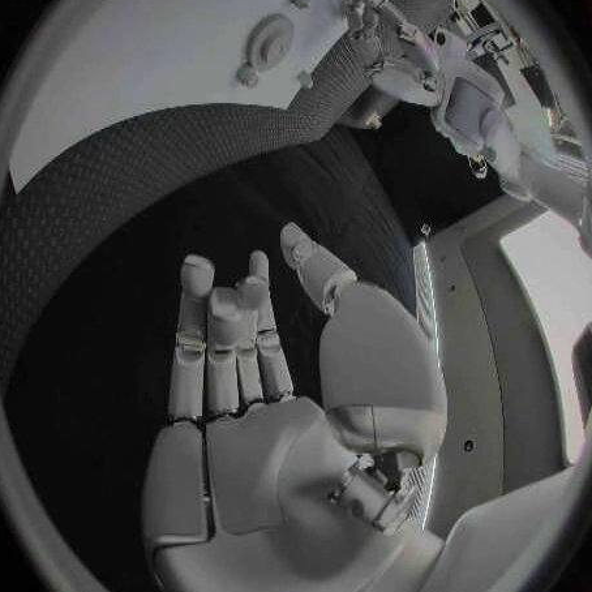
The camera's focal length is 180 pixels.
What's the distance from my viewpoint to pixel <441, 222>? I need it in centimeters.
206.9 cm
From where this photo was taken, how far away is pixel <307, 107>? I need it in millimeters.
323 mm
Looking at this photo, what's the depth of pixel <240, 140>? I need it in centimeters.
25.6 cm
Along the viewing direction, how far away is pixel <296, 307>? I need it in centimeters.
75.8 cm
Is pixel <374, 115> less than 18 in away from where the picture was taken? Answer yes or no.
No
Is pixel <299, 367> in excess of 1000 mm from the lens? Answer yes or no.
No
